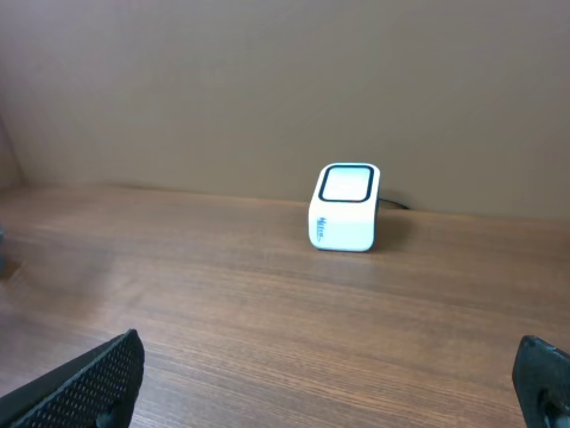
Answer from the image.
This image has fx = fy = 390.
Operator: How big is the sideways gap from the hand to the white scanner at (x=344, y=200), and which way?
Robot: right: 19 millimeters
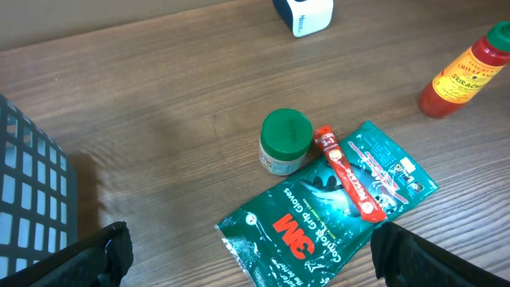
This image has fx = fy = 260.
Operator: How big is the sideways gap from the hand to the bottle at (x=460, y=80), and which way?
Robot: right: 290 millimeters
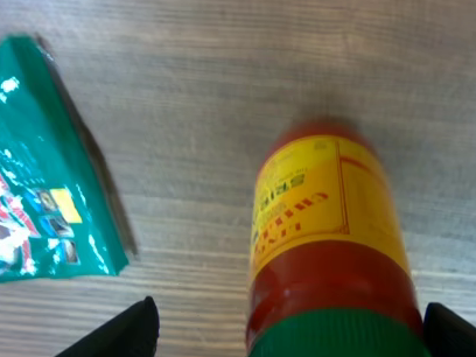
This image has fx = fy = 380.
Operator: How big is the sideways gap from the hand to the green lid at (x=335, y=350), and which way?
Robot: right: 10 millimeters
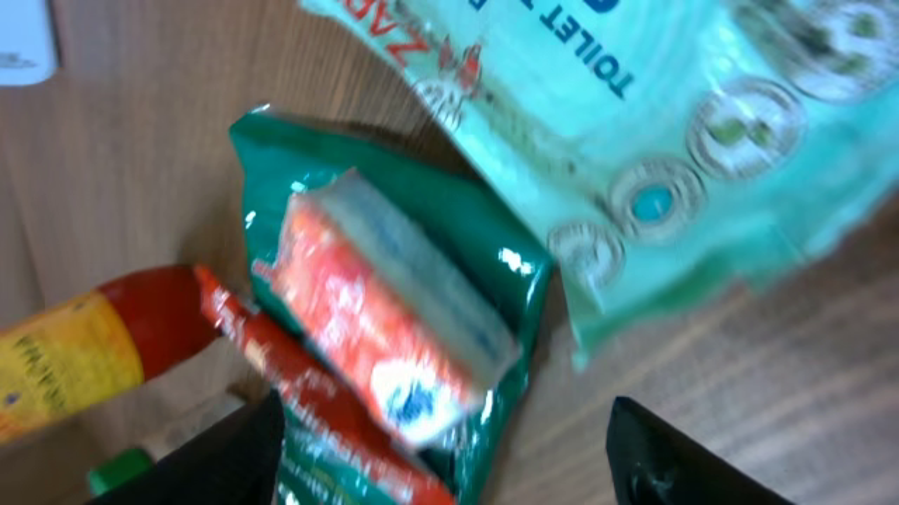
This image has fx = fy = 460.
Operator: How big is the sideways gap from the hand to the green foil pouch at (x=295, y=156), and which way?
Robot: left: 52 millimeters
